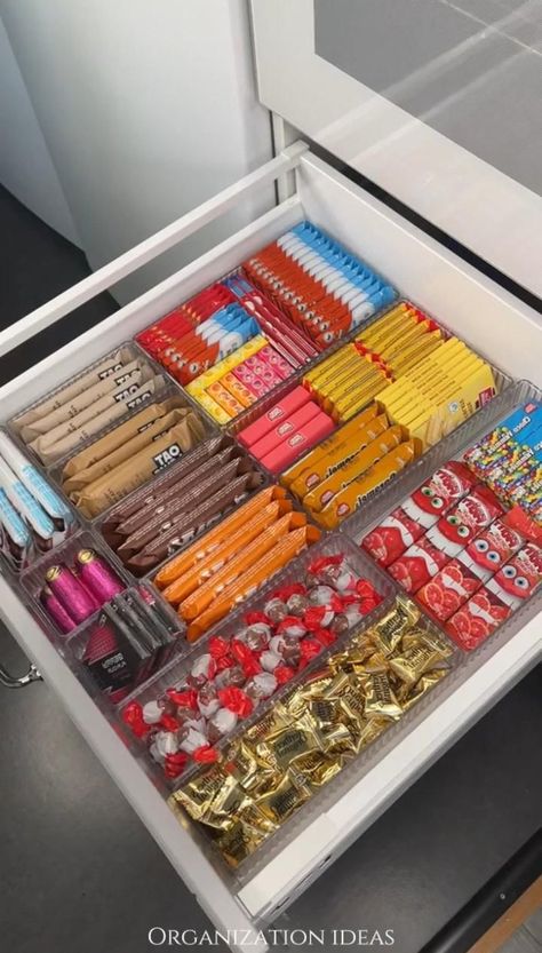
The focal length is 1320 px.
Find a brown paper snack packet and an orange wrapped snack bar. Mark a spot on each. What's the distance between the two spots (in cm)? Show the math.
Brown paper snack packet: pixel (140, 467), depth ≈ 115.2 cm
Orange wrapped snack bar: pixel (216, 537), depth ≈ 111.8 cm
Difference in the image plane ≈ 9.0 cm
Depth difference = 115.2 − 111.8 = 3.4 cm
Distance = √(difference in the image plane² + depth difference²) = √(9.0² + 3.4²) = 9.6 cm
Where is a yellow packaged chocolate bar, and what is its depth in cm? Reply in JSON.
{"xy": [355, 466], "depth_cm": 112.7}
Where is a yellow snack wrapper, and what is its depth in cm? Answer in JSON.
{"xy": [366, 485], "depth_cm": 112.3}
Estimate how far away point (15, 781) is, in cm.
142.9
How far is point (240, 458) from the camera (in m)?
1.14
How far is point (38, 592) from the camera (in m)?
1.12
